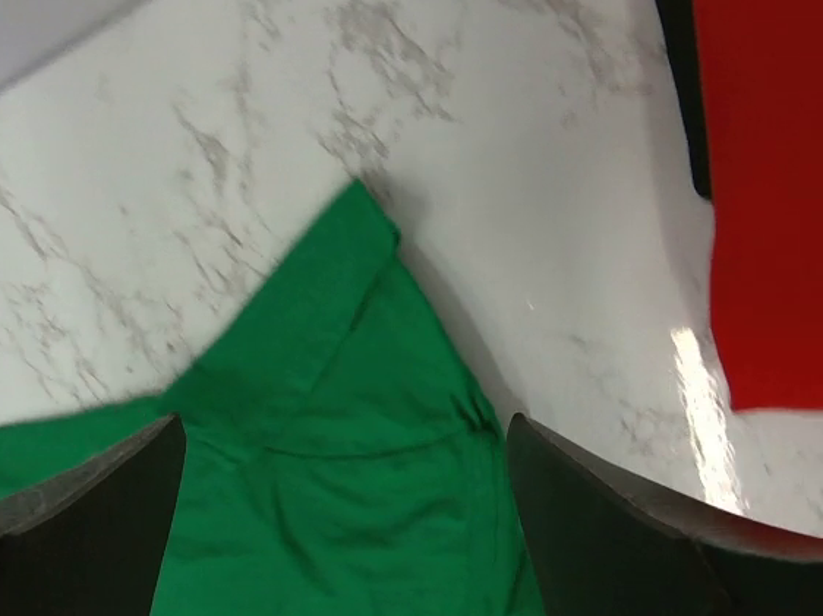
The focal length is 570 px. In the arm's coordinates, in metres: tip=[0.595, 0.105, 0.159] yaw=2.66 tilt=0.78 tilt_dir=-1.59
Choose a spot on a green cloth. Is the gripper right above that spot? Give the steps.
Green cloth: pixel (346, 564)
Going straight down, the gripper lands at: (457, 351)
Gap right in the image ≈ -0.061 m
Gap up in the image ≈ -0.127 m
Image right, in the arm's axes = (cos(yaw), sin(yaw)) = (cos(2.66), sin(2.66)) = (-0.886, 0.463)
Image up, in the arm's axes = (-sin(yaw), cos(yaw)) = (-0.463, -0.886)
Move = gap right × image right + gap up × image up = -0.061 × (-0.886, 0.463) + (-0.127) × (-0.463, -0.886) = (0.113, 0.084) m
Goal = tip + move = (0.595, 0.105) + (0.113, 0.084) = (0.708, 0.189) m
Distance to move = √(0.113² + 0.084²) = 0.141 m
Lined up (within 0.02 m)? 0.141 ≥ 0.02, so no
